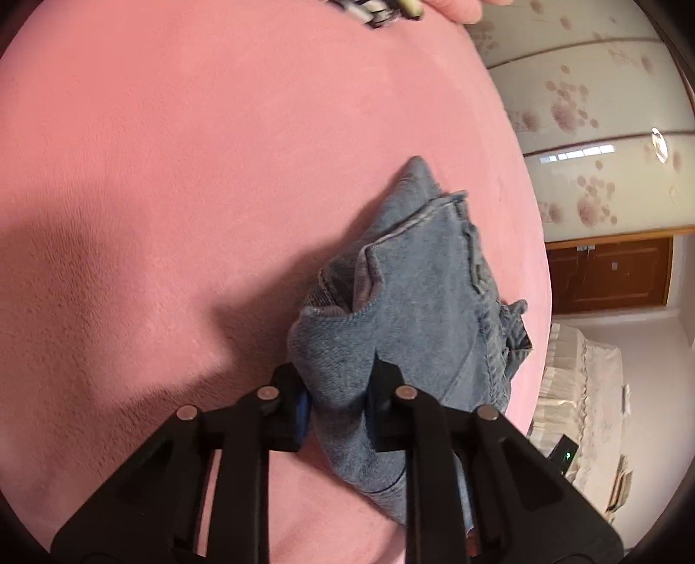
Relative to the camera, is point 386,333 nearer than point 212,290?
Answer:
no
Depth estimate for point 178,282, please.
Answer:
8.9 cm
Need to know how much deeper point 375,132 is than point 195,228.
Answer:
8.8 cm
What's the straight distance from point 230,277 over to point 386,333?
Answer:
9.3 cm
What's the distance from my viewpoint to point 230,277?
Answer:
10.4 cm
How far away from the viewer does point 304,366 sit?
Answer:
8.5 cm
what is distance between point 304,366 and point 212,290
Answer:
4.8 cm
